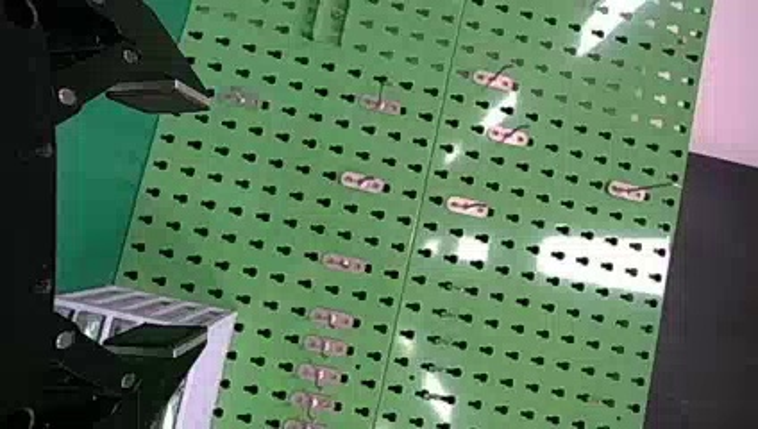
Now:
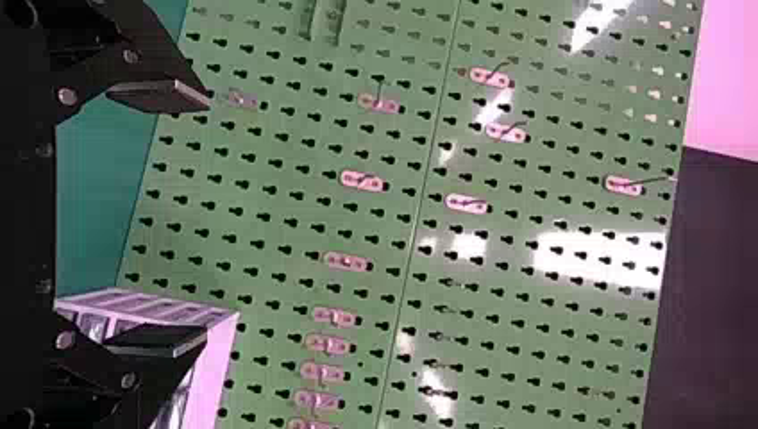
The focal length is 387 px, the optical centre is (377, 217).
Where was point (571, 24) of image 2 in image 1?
[576, 27]
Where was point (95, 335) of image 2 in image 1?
[91, 333]
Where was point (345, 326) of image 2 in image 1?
[343, 328]
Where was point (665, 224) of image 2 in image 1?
[669, 231]
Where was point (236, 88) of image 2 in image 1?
[238, 88]
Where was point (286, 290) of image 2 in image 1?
[285, 291]
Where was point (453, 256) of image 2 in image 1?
[453, 259]
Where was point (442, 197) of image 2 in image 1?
[443, 200]
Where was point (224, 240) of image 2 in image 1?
[223, 239]
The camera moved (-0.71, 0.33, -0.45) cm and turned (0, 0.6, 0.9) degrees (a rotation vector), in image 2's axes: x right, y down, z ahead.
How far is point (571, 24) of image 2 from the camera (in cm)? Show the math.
In image 1: (576, 27)
Lens distortion: small
With the camera's turn undone = (576, 27) rotated by (0, -0.6, -0.9) degrees = (568, 25)
Shift in x = 568 - 571 = -3 px, too small to triangulate
Estimated depth ≈ 77.3 cm
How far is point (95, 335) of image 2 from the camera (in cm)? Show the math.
In image 1: (91, 333)
Lens distortion: small
With the camera's turn undone = (91, 333) rotated by (0, -0.6, -0.9) degrees = (87, 338)
Shift in x = 87 - 95 = -8 px, too small to triangulate
Estimated depth ≈ 51.1 cm
